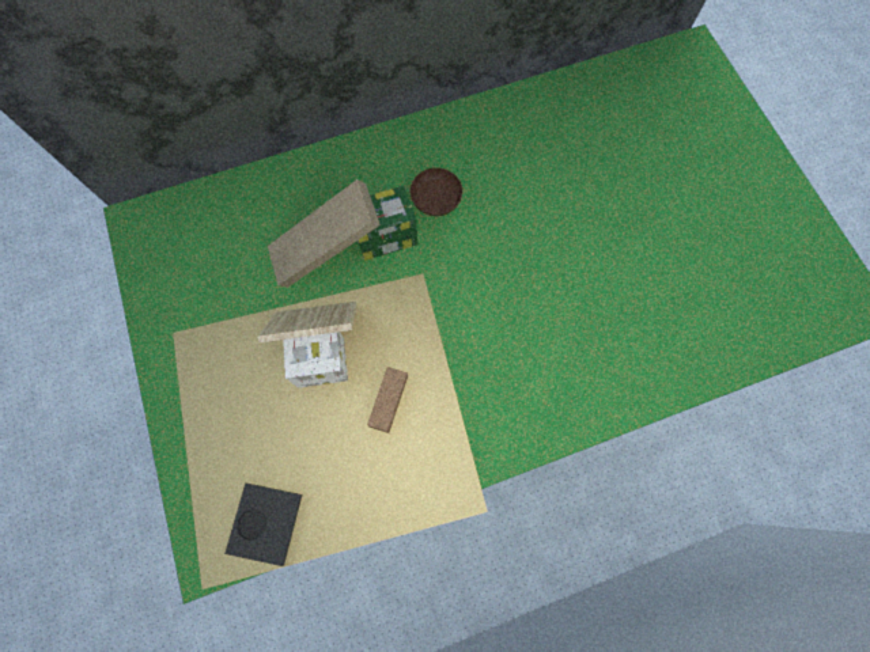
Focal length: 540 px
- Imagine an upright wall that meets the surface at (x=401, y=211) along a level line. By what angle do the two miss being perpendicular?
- Approximately 0 deg
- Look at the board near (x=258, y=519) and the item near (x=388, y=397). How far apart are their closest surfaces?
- Approximately 13.0 centimetres
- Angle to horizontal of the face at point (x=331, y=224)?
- Approximately 33 deg
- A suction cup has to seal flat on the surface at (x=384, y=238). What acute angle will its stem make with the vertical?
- Approximately 90 deg
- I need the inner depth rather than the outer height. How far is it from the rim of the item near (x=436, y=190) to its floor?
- Approximately 2.0 centimetres
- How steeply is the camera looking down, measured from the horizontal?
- Approximately 72 deg
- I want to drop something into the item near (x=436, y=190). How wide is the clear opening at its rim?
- Approximately 8.5 centimetres
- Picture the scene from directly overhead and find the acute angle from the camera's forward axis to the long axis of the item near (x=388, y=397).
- Approximately 18 deg
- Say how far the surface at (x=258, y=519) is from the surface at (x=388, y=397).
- Approximately 24.5 centimetres
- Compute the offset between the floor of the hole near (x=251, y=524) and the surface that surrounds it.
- Approximately 1.0 centimetres
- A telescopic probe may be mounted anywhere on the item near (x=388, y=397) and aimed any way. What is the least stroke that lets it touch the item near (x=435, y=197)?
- Approximately 26.4 centimetres
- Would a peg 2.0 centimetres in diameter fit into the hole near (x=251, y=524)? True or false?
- True
